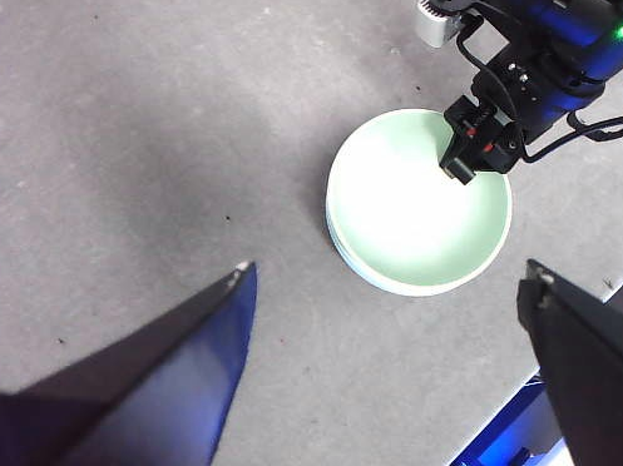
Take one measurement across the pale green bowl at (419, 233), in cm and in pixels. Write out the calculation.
Real span ≈ 14.4 cm
Opposite edges: (345, 142), (481, 272)
Apparent span = sqrt((481 - 345)^2 + (272 - 142)^2) = 188 px
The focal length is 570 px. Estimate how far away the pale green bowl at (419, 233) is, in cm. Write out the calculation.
Depth = focal length * real span / apparent span = 570 * 14.4 / 188 = 43.7 cm
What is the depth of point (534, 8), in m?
0.32
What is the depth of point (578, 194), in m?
0.53
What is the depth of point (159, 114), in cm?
50.6
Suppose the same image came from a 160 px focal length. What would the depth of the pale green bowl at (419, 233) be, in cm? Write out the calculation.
Depth = focal length * real span / apparent span = 160 * 14.4 / 188 = 12.3 cm
